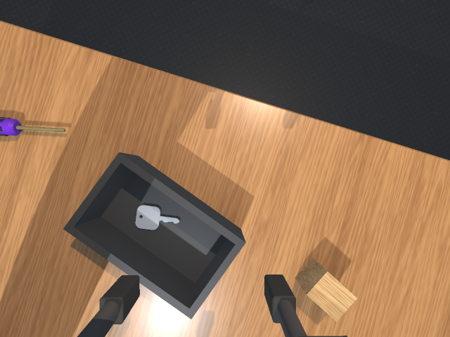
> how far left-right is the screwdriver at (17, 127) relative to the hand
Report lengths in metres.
0.218 m to the left.
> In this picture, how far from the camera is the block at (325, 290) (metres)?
Roughly 0.259 m.
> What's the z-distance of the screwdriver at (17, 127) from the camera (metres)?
0.281 m.
